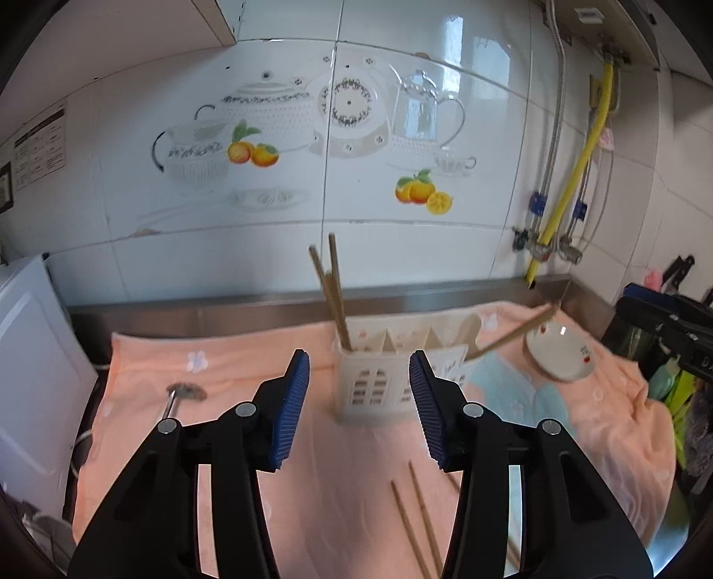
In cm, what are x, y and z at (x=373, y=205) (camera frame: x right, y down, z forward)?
(1.9, -11.4, 36.9)

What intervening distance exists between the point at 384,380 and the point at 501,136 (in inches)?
16.04

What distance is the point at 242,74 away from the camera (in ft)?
0.75

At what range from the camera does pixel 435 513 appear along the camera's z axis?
23.3 centimetres

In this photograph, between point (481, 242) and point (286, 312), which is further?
point (481, 242)

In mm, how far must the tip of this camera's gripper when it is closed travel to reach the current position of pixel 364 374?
170

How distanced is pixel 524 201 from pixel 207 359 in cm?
61.4

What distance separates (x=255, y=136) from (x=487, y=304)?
1.602ft

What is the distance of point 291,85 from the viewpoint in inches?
10.02

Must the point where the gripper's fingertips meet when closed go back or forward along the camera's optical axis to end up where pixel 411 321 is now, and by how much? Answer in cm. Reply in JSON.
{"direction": "forward", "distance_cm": 20.9}

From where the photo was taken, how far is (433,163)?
0.36 m

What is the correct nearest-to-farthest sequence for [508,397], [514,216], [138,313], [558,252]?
1. [138,313]
2. [508,397]
3. [514,216]
4. [558,252]

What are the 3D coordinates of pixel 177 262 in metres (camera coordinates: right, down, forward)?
(-0.260, -0.036, 0.330)

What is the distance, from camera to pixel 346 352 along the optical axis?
0.27m

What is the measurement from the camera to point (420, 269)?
0.45 meters

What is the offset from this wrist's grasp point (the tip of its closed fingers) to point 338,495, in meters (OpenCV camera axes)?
(-0.025, 0.206, 0.121)

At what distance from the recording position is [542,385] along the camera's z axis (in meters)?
0.41

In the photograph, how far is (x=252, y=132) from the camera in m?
0.27

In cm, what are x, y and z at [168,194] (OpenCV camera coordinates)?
(-24.8, -12.1, 27.8)

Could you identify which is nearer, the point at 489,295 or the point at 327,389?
the point at 327,389

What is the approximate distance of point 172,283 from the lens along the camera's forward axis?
342mm

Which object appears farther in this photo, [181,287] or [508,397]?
[508,397]

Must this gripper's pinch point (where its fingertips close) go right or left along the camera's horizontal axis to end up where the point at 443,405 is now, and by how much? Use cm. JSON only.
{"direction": "right", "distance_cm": 2.8}

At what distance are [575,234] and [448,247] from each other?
0.40 metres

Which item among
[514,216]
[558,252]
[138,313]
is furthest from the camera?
[558,252]

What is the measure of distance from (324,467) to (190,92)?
1.594ft

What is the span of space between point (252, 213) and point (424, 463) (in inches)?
15.53
